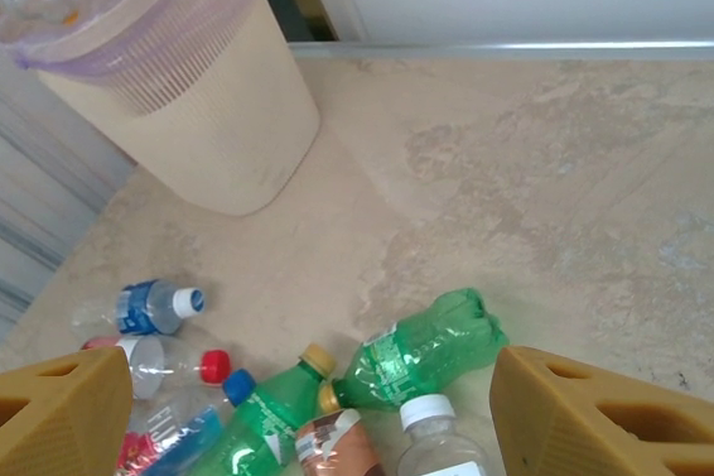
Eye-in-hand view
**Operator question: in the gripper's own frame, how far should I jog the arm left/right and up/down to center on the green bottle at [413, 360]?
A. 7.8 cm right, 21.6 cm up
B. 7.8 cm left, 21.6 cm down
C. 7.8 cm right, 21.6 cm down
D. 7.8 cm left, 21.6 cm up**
C.

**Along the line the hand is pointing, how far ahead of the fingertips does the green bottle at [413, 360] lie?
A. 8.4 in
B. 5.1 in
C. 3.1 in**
A.

